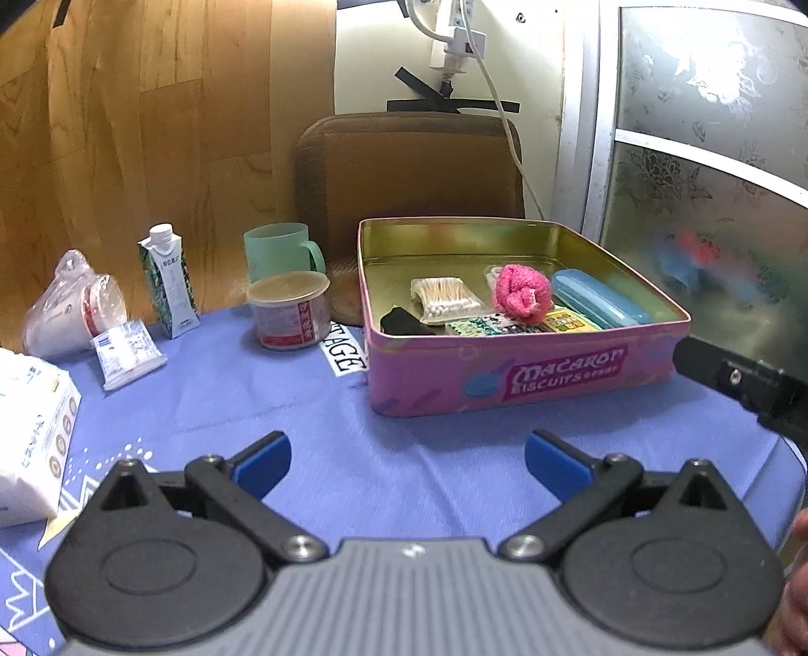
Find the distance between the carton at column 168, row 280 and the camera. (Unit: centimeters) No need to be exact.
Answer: ~36 centimeters
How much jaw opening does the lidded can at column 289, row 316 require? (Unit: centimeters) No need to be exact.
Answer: ~8 centimeters
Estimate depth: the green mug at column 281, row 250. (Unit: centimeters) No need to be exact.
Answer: ~39 centimeters
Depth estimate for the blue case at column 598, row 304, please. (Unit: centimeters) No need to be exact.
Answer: ~38 centimeters
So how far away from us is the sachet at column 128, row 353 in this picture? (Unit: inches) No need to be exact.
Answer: ~12 inches
